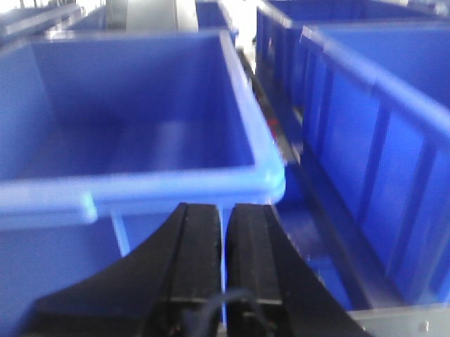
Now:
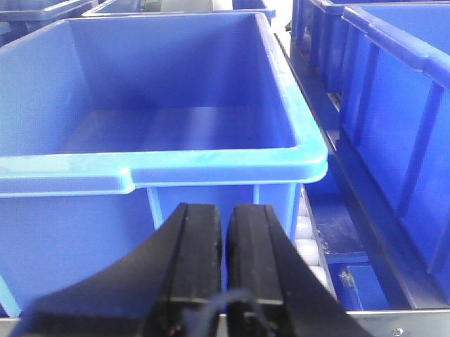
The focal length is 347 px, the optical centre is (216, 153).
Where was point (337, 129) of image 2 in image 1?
[301, 141]
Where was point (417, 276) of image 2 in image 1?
[376, 278]
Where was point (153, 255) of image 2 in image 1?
on the gripper
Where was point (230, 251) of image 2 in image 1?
on the gripper
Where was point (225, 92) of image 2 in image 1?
[192, 108]
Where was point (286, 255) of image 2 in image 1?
on the gripper
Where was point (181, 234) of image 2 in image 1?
on the gripper
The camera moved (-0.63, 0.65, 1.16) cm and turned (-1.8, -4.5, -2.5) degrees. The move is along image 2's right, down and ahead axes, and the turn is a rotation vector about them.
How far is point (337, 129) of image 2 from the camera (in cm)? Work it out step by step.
Same point in image 1: (301, 141)
Lens distortion: small
Corrected for the turn = (301, 141) rotated by (1.8, 4.5, 2.5) degrees = (331, 134)
Disparity in x = 331 - 337 = -6 px, too small to triangulate
Depth ~ 55.2 cm
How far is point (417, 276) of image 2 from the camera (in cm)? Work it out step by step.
Same point in image 1: (376, 278)
Lens distortion: small
Corrected for the turn = (376, 278) rotated by (1.8, 4.5, 2.5) degrees = (403, 278)
Disparity in x = 403 - 417 = -14 px
Pixels from centre = 403 - 216 = 187 px
Depth = (focal length * move right - pixels from centre * move ahead) / disparity = (347 * (-0.63) - 187 * 1.16) / (-14) = (-218.61 - 216.92) / (-14) = -435.53 / (-14) = 31.1 cm
